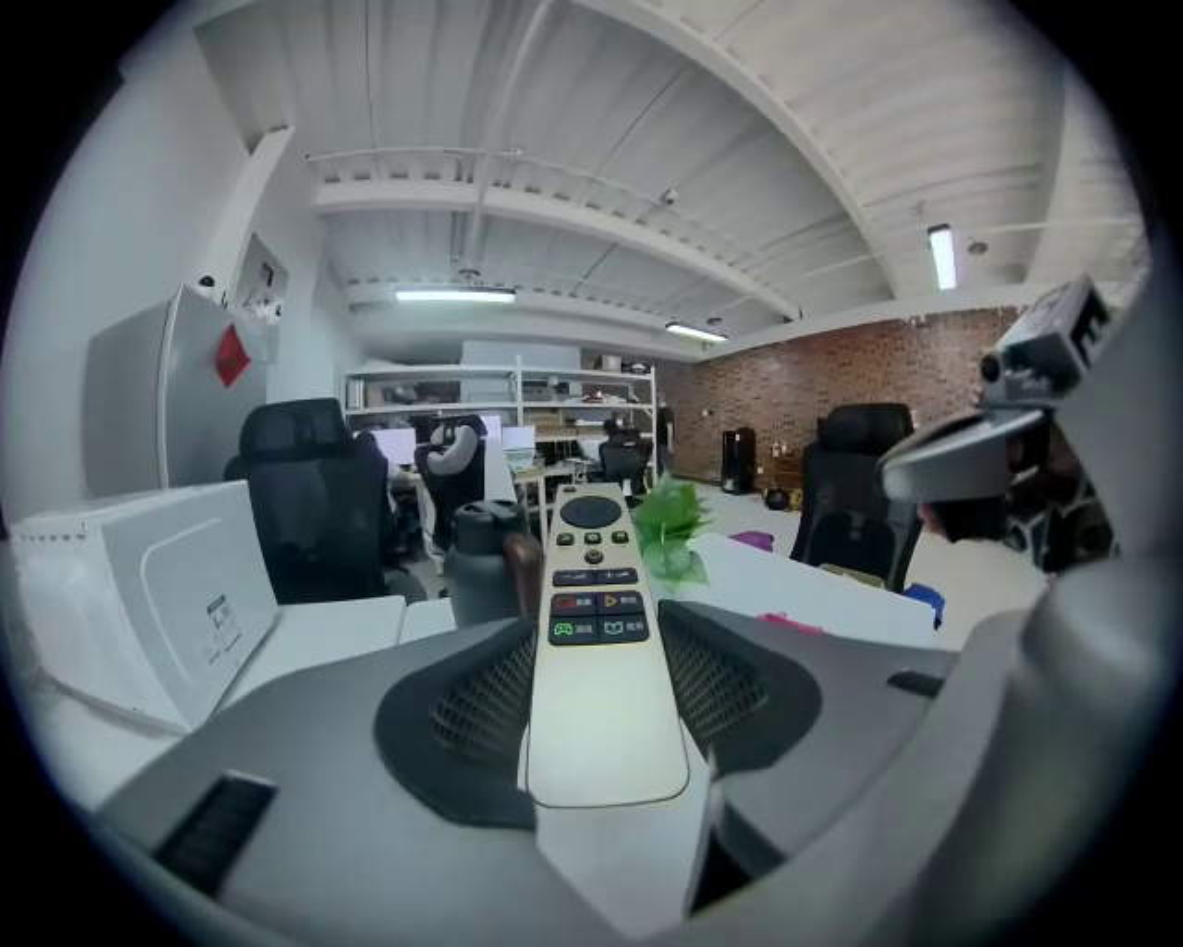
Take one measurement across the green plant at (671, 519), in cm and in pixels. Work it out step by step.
Physical span: about 15.3 cm
Endpoints: (663, 476), (683, 583)
Apparent span = sqrt((683 - 663)^2 + (583 - 476)^2) = 109 px
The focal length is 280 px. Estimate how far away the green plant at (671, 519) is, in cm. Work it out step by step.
Distance from the camera = focal length * physical span / apparent span = 280 * 15.3 / 109 = 39.3 cm
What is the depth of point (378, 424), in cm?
277.2
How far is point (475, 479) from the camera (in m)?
1.525
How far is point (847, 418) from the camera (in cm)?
82.1
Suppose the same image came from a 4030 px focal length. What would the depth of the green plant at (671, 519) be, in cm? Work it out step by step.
Distance from the camera = focal length * physical span / apparent span = 4030 * 15.3 / 109 = 565.7 cm
